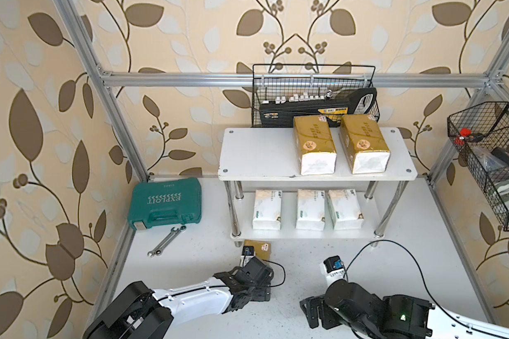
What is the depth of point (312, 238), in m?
0.980
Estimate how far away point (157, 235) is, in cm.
106.8
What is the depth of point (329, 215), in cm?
102.7
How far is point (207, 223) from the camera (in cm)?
108.8
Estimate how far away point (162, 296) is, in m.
0.498
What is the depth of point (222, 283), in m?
0.639
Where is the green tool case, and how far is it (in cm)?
(177, 201), 108.8 cm
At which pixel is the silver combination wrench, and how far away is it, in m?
(156, 251), 1.011 m
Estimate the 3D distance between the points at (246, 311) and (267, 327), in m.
0.079
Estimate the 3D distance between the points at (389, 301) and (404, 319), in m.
0.050
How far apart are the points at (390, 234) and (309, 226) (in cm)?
30.8
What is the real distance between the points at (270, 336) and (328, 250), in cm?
34.2
